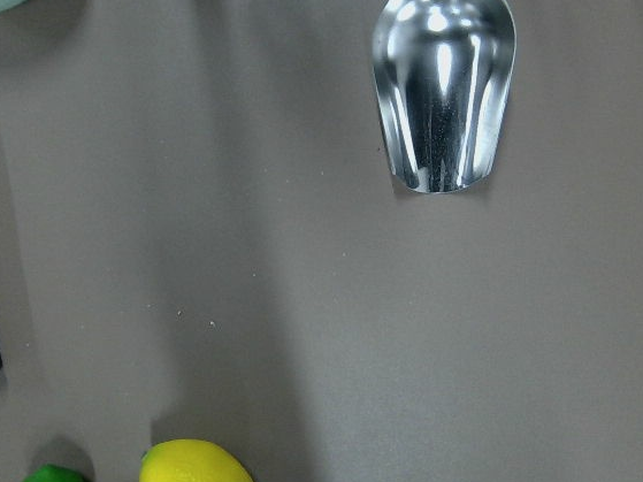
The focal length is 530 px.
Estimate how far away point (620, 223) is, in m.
0.390
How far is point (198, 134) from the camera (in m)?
0.408
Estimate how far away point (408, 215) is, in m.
0.399
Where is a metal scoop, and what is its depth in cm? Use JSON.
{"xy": [444, 31], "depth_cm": 36.2}
